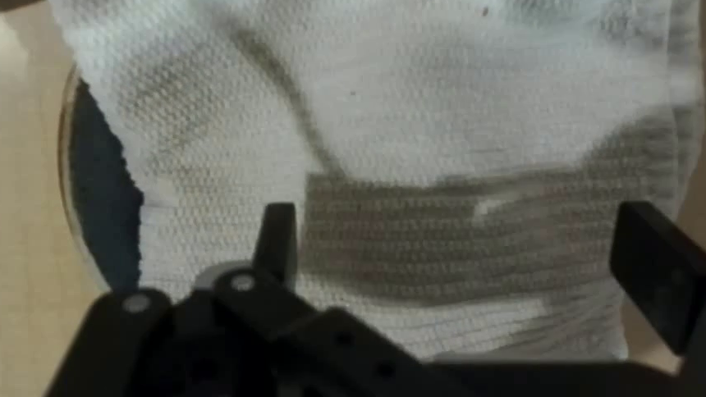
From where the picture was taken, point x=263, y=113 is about 181 millimetres away.
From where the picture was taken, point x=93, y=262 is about 185 millimetres away.
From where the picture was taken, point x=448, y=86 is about 168 millimetres away.
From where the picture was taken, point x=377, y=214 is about 175 millimetres away.
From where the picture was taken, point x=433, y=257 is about 179 millimetres away.
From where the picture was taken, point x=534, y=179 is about 177 millimetres away.
